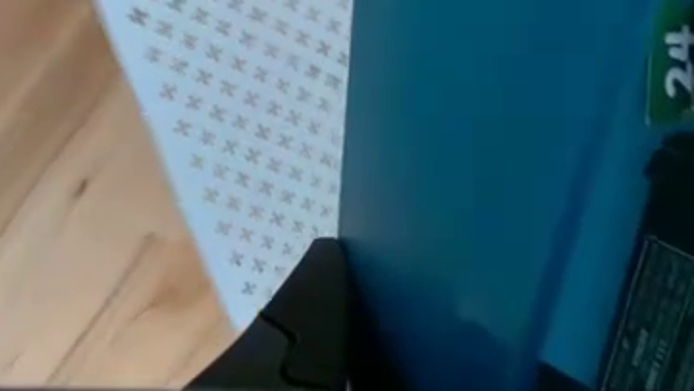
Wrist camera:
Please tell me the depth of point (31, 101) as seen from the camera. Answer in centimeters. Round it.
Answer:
Roughly 35 cm.
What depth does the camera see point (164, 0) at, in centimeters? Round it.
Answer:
Roughly 24 cm.
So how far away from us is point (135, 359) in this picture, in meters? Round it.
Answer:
Roughly 0.41 m.
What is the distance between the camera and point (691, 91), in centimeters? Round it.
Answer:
Roughly 12 cm.
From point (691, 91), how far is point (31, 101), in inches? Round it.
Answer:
Roughly 13 in.
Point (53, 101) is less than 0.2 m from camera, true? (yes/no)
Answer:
No.
